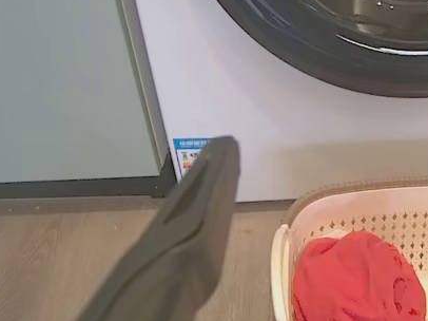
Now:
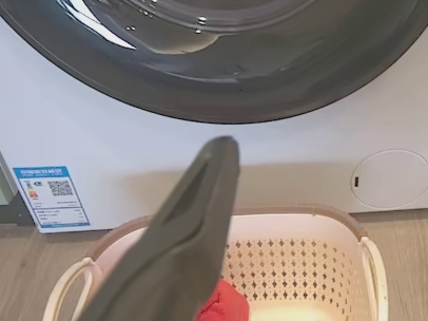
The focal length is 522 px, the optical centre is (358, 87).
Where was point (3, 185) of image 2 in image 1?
[159, 156]
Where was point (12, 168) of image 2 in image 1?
[171, 139]
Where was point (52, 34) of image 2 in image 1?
[248, 0]
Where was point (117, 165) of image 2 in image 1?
[274, 137]
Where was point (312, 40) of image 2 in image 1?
out of view
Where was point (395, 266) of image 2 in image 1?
out of view
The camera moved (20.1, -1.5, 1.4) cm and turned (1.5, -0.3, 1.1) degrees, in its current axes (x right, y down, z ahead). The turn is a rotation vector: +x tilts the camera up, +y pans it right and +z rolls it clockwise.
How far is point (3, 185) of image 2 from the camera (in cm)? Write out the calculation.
Same point in image 1: (159, 156)
Lens distortion: too large to triangulate
Depth by eye ≈ 65.9 cm
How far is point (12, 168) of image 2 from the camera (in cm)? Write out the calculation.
Same point in image 1: (171, 139)
Lens distortion: too large to triangulate
Depth by eye ≈ 64.1 cm
